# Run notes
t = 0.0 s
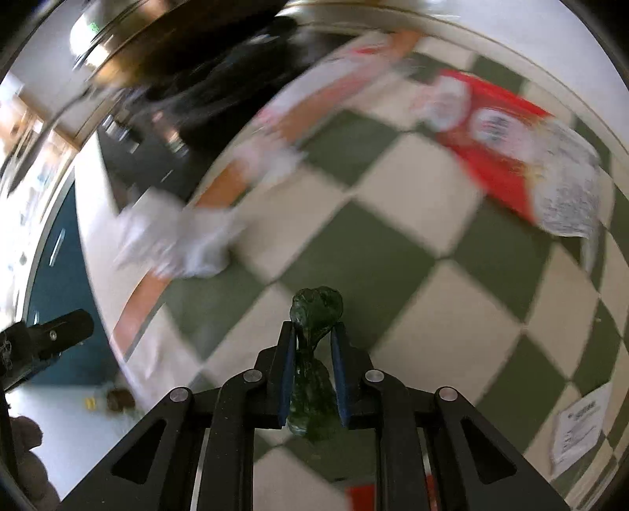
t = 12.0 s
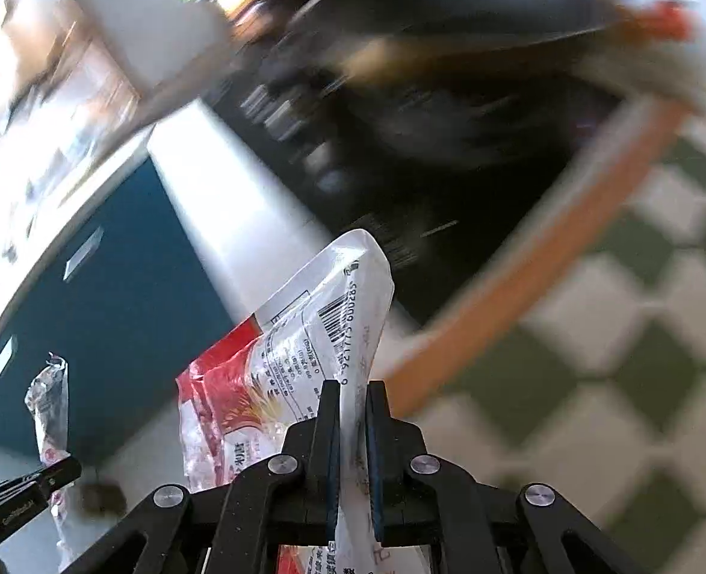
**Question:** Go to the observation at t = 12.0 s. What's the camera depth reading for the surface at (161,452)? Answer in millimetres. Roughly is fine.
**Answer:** 1165mm

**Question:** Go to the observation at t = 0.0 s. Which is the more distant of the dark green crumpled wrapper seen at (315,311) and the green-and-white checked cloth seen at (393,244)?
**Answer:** the green-and-white checked cloth

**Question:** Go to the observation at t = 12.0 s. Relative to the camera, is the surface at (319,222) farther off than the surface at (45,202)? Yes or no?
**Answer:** no

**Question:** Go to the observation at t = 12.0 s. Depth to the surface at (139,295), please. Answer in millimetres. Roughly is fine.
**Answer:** 919mm

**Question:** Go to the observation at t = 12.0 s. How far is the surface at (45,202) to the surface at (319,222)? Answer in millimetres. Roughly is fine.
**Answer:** 786mm

